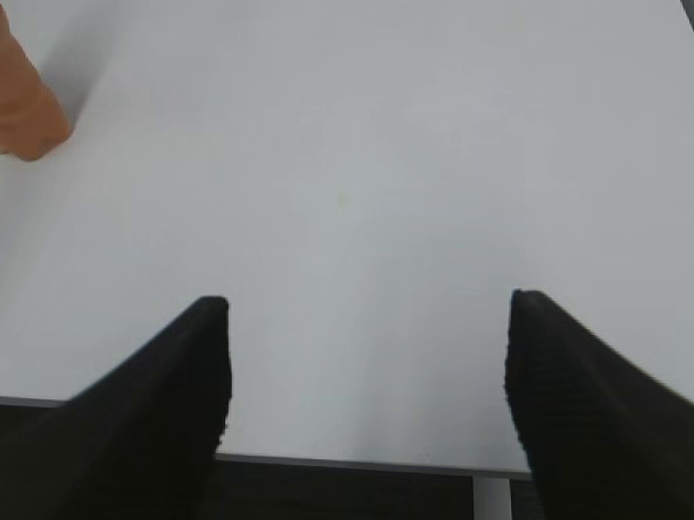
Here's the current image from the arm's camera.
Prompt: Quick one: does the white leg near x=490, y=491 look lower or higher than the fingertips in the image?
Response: lower

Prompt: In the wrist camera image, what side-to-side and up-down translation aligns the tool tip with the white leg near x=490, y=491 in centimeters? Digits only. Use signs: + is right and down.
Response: 7.1, 21.5

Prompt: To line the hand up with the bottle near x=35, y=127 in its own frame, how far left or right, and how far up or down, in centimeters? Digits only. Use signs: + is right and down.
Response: -23.0, 3.7

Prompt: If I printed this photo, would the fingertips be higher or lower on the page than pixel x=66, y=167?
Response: lower

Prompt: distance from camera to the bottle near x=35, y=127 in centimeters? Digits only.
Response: 40.6

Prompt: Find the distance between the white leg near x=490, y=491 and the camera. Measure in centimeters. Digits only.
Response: 34.1

